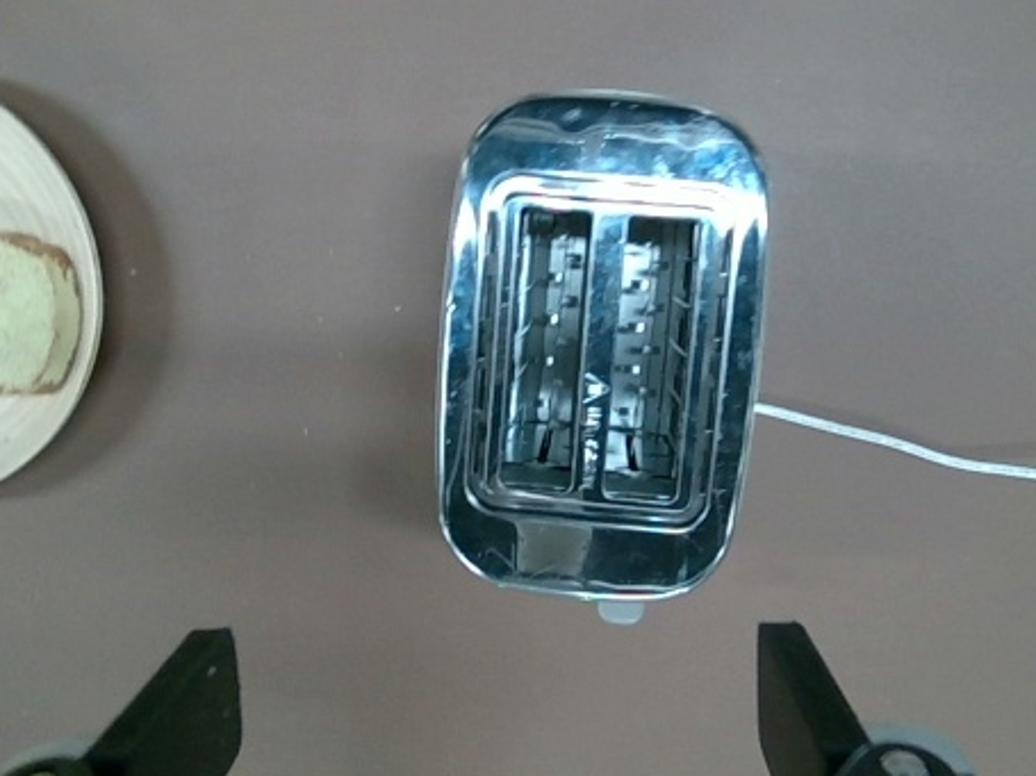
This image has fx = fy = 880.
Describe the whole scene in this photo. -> A shiny metal two-slot toaster sits on a plain brownish-grey surface, with a pale cord running off to the right. At the left edge, part of a light-coloured plate holds sliced bread. Two dark gripper fingers show at the bottom of the view.
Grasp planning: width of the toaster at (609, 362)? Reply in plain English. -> About 15.5 centimetres.
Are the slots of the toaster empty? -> Yes, both slots are empty.
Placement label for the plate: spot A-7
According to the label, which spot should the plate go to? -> Spot A-7
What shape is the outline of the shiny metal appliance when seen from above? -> It is a rectangle with rounded corners.
